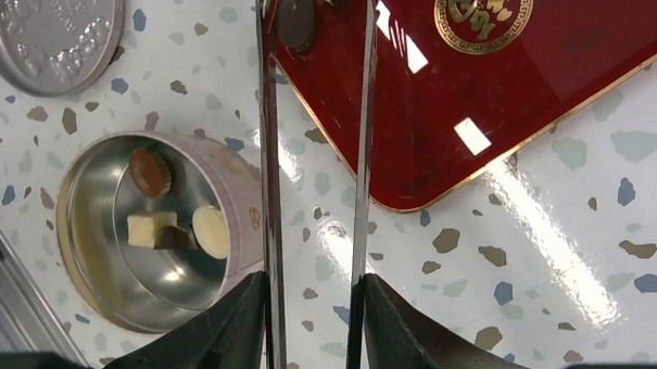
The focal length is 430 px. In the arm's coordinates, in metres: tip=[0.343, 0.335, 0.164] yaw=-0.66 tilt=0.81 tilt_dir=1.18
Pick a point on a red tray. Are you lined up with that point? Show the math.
Red tray: pixel (481, 67)
Going straight down, the gripper lands at: (375, 235)
Offset right in the image ≈ 0.064 m
Offset up in the image ≈ 0.105 m
Image right, in the arm's axes = (cos(yaw), sin(yaw)) = (cos(-0.66), sin(-0.66)) = (0.790, -0.613)
Image up, in the arm's axes = (-sin(yaw), cos(yaw)) = (0.613, 0.790)
Move = offset right × image right + offset up × image up = 0.064 × (0.790, -0.613) + 0.105 × (0.613, 0.790) = (0.115, 0.044) m
Target = tip + move = (0.343, 0.335) + (0.115, 0.044) = (0.458, 0.379) m
Distance to move = √(0.115² + 0.044²) = 0.123 m
Lined up (within 0.02 m)? 0.123 ≥ 0.02, so no
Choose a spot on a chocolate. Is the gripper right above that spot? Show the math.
Chocolate: pixel (295, 11)
Going straight down, the gripper lands at: (375, 235)
Offset right in the image ≈ -0.048 m
Offset up in the image ≈ 0.142 m
Image right, in the arm's axes = (cos(yaw), sin(yaw)) = (cos(-0.66), sin(-0.66)) = (0.790, -0.613)
Image up, in the arm's axes = (-sin(yaw), cos(yaw)) = (0.613, 0.790)
Move = offset right × image right + offset up × image up = -0.048 × (0.790, -0.613) + 0.142 × (0.613, 0.790) = (0.049, 0.142) m
Target = tip + move = (0.343, 0.335) + (0.049, 0.142) = (0.392, 0.477) m
Distance to move = √(0.049² + 0.142²) = 0.150 m
Lined up (within 0.02 m)? 0.150 ≥ 0.02, so no
